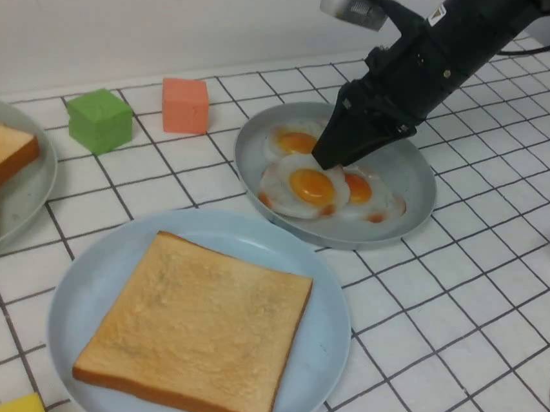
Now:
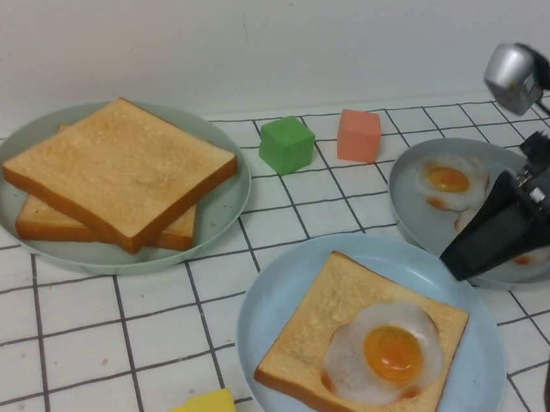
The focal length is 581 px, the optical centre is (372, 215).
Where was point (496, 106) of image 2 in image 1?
[336, 67]
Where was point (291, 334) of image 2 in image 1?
[113, 325]
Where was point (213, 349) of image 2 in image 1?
[23, 353]
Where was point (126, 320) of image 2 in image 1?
out of view
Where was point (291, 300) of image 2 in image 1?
[115, 289]
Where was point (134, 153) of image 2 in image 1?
out of view
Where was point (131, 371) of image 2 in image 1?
out of view
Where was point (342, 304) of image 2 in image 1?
[172, 286]
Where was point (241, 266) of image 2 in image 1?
[53, 259]
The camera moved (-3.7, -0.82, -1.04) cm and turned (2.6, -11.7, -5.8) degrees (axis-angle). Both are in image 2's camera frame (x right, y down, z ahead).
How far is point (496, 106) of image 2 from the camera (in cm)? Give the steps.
Match in image 1: (336, 67)
Lens distortion: small
With the camera's turn undone = (336, 67) rotated by (-2.6, 11.7, 5.8) degrees = (469, 97)
Parallax in x = 469 − 496 = -27 px
Pixels from centre = 469 − 372 = 97 px
Depth = (focal length × move right − pixels from centre × move ahead) ÷ parallax = (581 × (-3.7) − 97 × (-1.04)) ÷ (-27) = (-2149.7 − (-100.88)) ÷ (-27) = -2048.82 ÷ (-27) = 75.9 cm
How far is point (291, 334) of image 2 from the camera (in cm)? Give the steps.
Match in image 1: (113, 325)
Lens distortion: small
With the camera's turn undone = (113, 325) rotated by (-2.6, 11.7, 5.8) degrees = (233, 325)
Parallax in x = 233 − 291 = -58 px
Pixels from centre = 233 − 372 = -139 px
Depth = (focal length × move right − pixels from centre × move ahead) ÷ parallax = (581 × (-3.7) − (-139) × (-1.04)) ÷ (-58) = (-2149.7 − 144.56) ÷ (-58) = -2294.26 ÷ (-58) = 39.6 cm
